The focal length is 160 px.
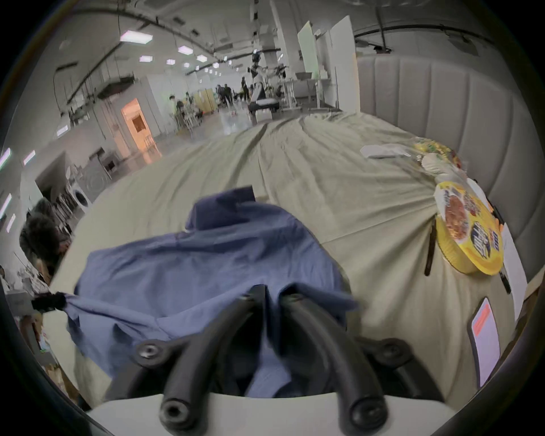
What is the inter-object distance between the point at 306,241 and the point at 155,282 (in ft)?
0.806

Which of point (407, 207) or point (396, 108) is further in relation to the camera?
point (396, 108)

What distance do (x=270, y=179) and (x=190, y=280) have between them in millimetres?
261

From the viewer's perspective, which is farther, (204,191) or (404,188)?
(204,191)

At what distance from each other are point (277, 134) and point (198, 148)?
38.4 centimetres

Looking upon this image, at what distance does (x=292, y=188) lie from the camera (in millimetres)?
321

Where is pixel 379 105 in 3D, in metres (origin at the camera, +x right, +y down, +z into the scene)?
(0.513, -0.540, 0.536)

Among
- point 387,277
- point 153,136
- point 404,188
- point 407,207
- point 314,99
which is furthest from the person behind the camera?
point 153,136

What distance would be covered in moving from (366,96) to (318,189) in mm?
764

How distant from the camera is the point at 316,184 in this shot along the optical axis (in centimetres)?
31.7

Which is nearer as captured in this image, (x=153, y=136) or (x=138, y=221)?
(x=138, y=221)

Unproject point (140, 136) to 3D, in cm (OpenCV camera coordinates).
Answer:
(-549.1, -339.3, 464.0)

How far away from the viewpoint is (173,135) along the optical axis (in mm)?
4530

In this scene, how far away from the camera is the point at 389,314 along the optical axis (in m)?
0.136

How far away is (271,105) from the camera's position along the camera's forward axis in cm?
294.5

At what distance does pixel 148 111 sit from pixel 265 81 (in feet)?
16.955

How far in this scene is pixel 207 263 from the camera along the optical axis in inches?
8.55

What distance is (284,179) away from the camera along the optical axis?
0.347 metres

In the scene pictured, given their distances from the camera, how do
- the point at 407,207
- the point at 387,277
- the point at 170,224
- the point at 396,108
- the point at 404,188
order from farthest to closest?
the point at 396,108, the point at 170,224, the point at 404,188, the point at 407,207, the point at 387,277

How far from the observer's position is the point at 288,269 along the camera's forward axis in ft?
0.630

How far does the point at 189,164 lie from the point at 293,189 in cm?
45.3

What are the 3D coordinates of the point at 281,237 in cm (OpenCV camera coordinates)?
(1.2, 2.7, 22.2)

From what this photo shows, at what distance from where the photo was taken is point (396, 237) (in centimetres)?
19.8
